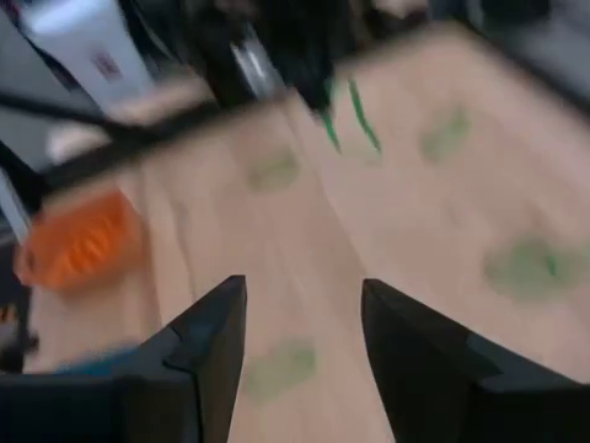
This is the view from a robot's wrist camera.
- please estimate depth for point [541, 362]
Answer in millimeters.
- That's 341 mm.
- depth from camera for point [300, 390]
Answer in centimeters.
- Around 37.0 cm.
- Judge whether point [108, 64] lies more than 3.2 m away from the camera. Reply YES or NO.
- NO
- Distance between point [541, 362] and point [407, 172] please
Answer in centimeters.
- Around 24.0 cm.
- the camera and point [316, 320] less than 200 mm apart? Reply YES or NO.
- NO
